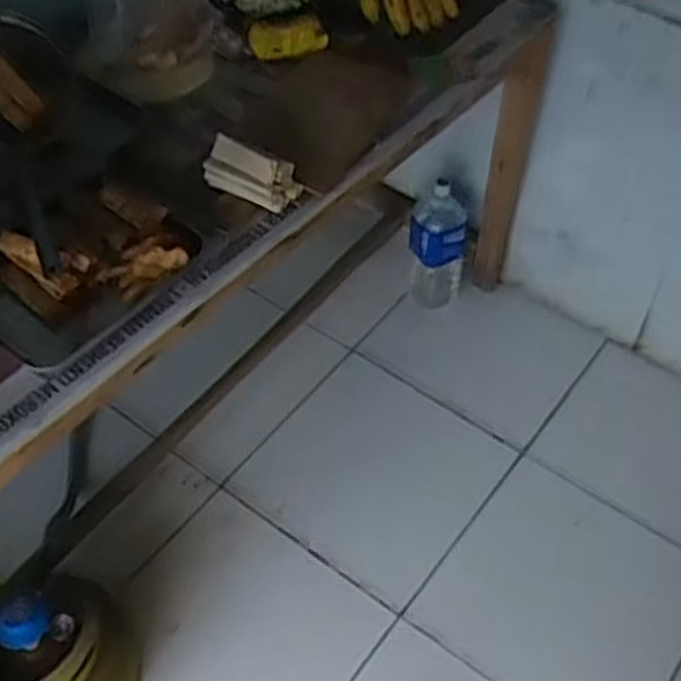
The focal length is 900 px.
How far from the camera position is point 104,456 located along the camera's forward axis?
1746 millimetres

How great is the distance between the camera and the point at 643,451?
159.9 centimetres

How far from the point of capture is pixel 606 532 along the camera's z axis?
5.026ft

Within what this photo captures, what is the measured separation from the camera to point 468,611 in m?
1.493

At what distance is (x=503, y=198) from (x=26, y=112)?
34.70 inches

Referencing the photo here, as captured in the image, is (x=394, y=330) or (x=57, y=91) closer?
(x=57, y=91)

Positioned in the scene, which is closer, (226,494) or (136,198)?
(136,198)

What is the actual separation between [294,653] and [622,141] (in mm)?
967

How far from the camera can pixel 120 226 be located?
1.083 metres

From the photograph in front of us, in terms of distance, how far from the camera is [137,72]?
1.372 metres

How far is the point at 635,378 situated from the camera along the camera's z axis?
5.387 ft

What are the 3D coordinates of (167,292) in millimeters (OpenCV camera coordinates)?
(-199, -56, 1037)

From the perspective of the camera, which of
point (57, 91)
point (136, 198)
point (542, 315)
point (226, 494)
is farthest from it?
point (542, 315)

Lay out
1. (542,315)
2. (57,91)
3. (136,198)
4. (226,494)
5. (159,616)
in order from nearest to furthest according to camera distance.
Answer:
1. (136,198)
2. (57,91)
3. (159,616)
4. (226,494)
5. (542,315)

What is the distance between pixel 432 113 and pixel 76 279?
53.4cm

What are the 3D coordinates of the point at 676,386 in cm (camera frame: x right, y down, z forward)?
(60.7, 8.3, 163.6)

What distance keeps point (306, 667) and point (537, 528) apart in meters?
0.450

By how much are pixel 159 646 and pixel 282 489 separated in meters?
0.397

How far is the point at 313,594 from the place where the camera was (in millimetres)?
1489

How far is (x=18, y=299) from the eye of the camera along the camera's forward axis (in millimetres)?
1027

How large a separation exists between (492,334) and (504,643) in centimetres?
65.0

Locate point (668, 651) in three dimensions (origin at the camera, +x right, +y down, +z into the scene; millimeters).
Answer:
(551, 521, 1518)
